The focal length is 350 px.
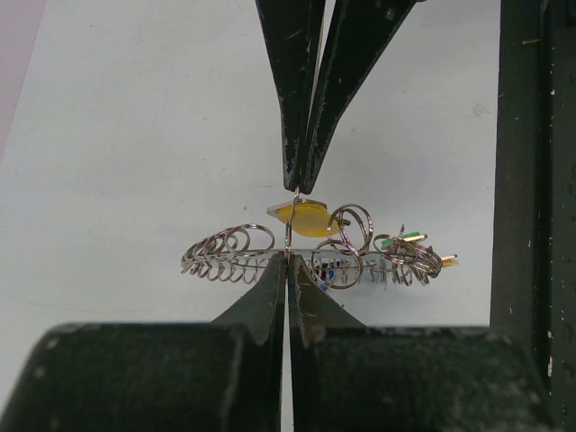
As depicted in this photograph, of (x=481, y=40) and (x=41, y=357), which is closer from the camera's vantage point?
(x=41, y=357)

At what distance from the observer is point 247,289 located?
379mm

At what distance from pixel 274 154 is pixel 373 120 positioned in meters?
0.11

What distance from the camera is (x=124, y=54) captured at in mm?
521

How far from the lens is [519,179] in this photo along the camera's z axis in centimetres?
31.2

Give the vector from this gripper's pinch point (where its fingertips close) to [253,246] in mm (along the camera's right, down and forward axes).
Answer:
(-40, 12, 237)

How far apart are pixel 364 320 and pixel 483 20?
1.054 ft

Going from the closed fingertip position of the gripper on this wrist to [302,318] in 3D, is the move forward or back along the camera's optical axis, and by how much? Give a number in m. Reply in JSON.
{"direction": "back", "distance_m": 0.068}

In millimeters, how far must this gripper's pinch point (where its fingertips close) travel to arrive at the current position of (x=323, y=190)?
229

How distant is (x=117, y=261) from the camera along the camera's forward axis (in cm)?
44.7

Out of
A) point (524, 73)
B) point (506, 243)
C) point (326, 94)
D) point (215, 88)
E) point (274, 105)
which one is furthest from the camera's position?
point (215, 88)

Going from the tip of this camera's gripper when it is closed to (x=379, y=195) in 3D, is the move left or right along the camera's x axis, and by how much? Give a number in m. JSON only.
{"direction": "right", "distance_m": 0.090}

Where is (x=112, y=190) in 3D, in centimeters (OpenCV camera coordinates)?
(-24.1, -3.8, 47.4)

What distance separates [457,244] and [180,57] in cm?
42.3

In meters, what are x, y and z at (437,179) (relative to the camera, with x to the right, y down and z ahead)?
(0.140, -0.037, 0.334)

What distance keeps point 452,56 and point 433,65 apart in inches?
0.76

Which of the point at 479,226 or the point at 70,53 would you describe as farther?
the point at 70,53

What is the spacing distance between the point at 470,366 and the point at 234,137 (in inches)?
16.38

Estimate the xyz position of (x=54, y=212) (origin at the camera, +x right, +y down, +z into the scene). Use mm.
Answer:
(-342, -8, 503)

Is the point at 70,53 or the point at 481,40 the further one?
the point at 70,53

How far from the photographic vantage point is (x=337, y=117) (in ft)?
0.37

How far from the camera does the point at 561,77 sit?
12.21 inches

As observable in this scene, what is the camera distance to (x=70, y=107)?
53.8cm

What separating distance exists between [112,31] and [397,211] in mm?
514

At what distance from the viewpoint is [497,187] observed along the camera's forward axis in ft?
1.04

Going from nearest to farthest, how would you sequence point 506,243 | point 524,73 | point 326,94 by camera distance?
1. point 326,94
2. point 506,243
3. point 524,73

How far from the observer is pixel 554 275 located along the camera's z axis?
284mm
